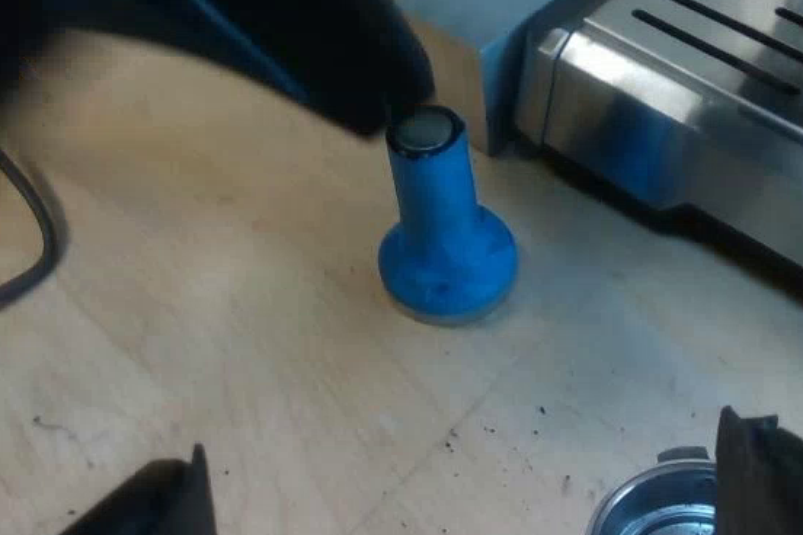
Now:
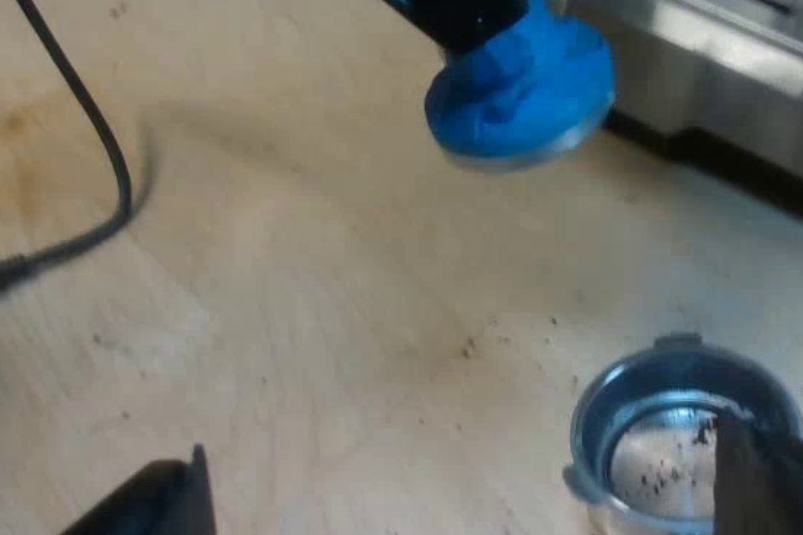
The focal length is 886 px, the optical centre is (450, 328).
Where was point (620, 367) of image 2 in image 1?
[628, 485]
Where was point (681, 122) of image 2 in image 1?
[671, 199]
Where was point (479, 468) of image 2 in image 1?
out of view
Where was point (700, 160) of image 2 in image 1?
[687, 233]
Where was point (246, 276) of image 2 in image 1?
[205, 350]
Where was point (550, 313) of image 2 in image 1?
[538, 400]
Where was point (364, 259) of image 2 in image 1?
[335, 333]
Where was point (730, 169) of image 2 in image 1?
[719, 244]
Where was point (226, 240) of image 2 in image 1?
[181, 307]
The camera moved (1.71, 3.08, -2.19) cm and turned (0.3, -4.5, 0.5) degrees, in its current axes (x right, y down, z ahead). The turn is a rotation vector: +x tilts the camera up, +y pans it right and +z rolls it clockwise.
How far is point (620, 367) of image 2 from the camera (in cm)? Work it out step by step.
In image 1: (628, 485)
Lens distortion: small
Corrected for the turn = (628, 485) rotated by (-0.3, 4.5, -0.5) degrees = (703, 491)
Disparity in y = 491 - 367 = 124 px
Pixels from centre = 491 - 328 = 163 px
Depth = (focal length × move down - pixels from centre × move ahead) / disparity = (886 × 3.08 - 163 × (-2.19)) / 124 = (2728.88 - (-356.97)) / 124 = 3085.85 / 124 = 24.9 cm
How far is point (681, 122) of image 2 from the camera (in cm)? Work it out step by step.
In image 1: (671, 199)
Lens distortion: small
Corrected for the turn = (671, 199) rotated by (-0.3, 4.5, -0.5) degrees = (745, 199)
Disparity in y = 199 - 122 = 77 px
Pixels from centre = 199 - 328 = -129 px
Depth = (focal length × move down - pixels from centre × move ahead) / disparity = (886 × 3.08 - (-129) × (-2.19)) / 77 = (2728.88 - 282.51) / 77 = 2446.37 / 77 = 31.8 cm
